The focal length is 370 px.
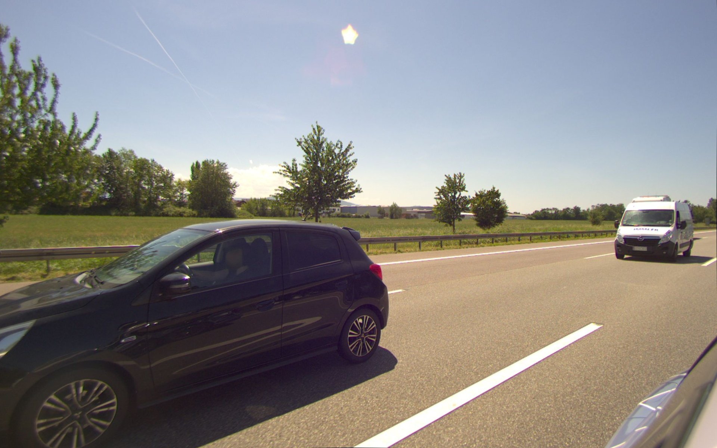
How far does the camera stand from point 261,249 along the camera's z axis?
325 centimetres

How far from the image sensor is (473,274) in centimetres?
1062

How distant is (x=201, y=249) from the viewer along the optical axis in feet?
13.5

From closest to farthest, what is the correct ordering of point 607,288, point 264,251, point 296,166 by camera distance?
point 264,251, point 607,288, point 296,166

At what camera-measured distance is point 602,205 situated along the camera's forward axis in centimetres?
6056

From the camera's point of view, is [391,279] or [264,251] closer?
[264,251]

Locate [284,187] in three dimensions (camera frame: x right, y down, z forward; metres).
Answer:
(-4.16, -1.89, 22.31)

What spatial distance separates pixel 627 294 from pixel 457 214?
23958mm

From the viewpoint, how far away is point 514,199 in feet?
123

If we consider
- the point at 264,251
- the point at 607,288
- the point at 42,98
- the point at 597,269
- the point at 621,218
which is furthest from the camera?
the point at 621,218

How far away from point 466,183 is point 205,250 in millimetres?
30359

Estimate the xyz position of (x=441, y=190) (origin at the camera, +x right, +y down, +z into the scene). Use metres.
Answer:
(7.58, -2.44, 32.15)

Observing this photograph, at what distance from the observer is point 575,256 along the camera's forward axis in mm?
15891

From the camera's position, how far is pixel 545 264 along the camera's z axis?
1304 centimetres

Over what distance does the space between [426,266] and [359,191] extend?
42.4 ft

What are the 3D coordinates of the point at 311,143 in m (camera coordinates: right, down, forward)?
(-2.62, -4.51, 22.95)

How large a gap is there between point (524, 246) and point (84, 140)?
23.1 metres

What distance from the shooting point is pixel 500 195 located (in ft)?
117

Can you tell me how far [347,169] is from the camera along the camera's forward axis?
2356 centimetres

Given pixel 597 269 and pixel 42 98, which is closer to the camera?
pixel 42 98

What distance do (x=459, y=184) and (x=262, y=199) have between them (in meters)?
17.8

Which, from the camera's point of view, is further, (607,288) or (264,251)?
(607,288)

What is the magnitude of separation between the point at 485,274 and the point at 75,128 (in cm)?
1685
